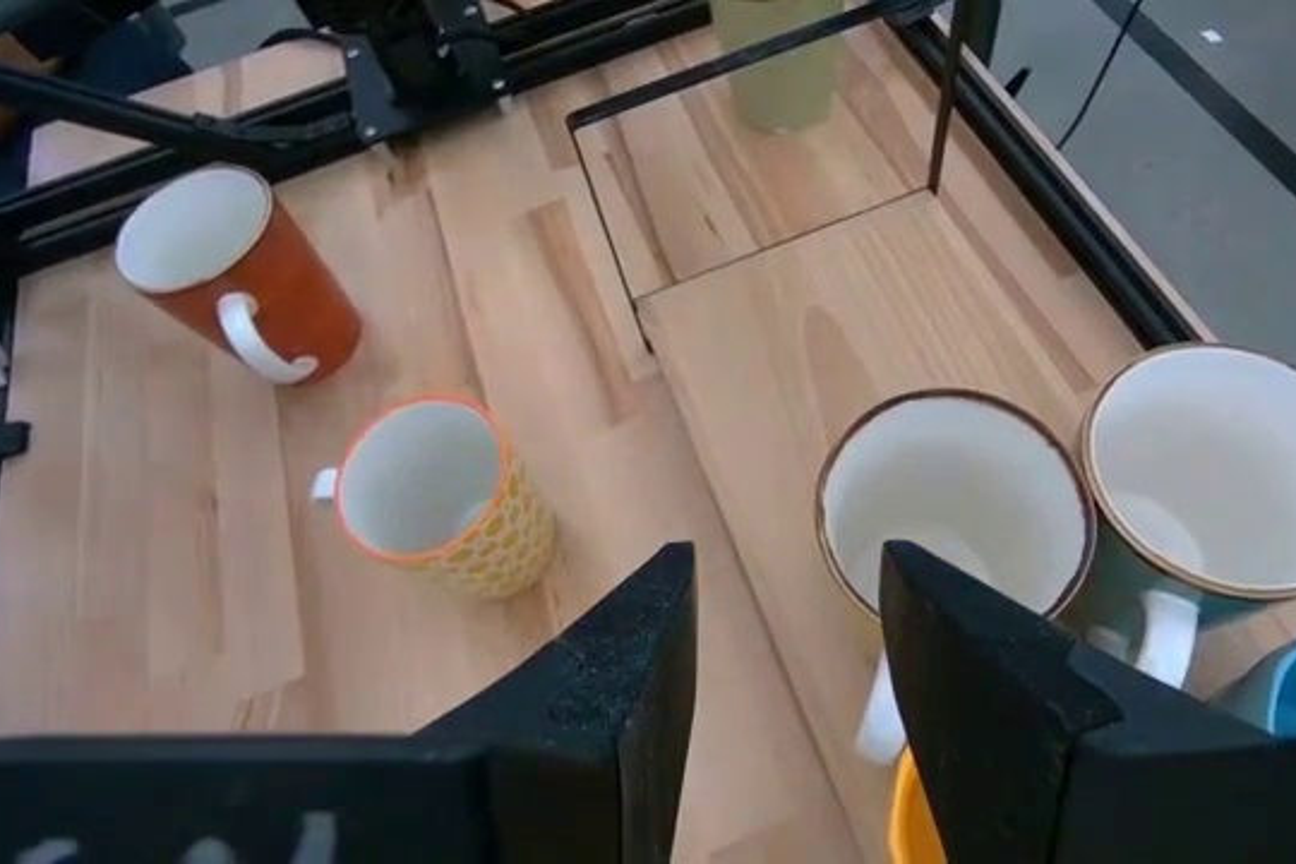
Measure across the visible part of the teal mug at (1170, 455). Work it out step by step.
Actual size ≈ 8.8 cm
Opposite edges: (1118, 374), (1266, 602)
Apparent size = √((1266 − 1118)² + (602 − 374)²) = 272 px
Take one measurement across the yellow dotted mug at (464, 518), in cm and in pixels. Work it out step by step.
Actual size ≈ 12.0 cm
Opposite edges: (370, 424), (531, 585)
Apparent size = √((531 − 370)² + (585 − 424)²) = 228 px
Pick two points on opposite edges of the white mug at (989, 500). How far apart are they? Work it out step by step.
Actual size ≈ 9.2 cm
Opposite edges: (816, 508), (1087, 497)
Apparent size = √((1087 − 816)² + (508 − 497)²) = 271 px
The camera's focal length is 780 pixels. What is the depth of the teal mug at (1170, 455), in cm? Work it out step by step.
Depth = focal length × actual size ÷ apparent size = 780 × 8.8 ÷ 272 = 25.2 cm
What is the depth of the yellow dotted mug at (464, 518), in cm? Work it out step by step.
Depth = focal length × actual size ÷ apparent size = 780 × 12.0 ÷ 228 = 41.1 cm
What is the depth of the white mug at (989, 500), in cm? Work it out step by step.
Depth = focal length × actual size ÷ apparent size = 780 × 9.2 ÷ 271 = 26.5 cm
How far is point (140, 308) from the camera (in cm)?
58.6
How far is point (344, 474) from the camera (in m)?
0.37
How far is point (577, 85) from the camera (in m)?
0.64
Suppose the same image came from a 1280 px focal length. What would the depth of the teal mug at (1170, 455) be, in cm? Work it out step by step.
Depth = focal length × actual size ÷ apparent size = 1280 × 8.8 ÷ 272 = 41.4 cm
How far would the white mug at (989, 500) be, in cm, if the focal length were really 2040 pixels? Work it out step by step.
Depth = focal length × actual size ÷ apparent size = 2040 × 9.2 ÷ 271 = 69.3 cm
